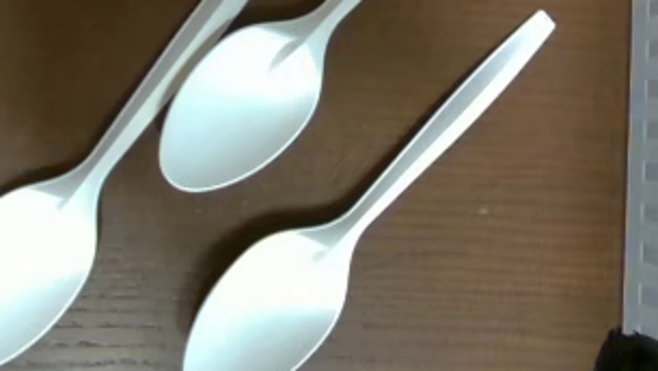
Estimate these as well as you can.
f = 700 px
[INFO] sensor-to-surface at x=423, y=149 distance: 23 cm
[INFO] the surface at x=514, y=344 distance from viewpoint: 25 cm
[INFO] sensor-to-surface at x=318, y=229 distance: 22 cm
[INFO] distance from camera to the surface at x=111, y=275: 21 cm
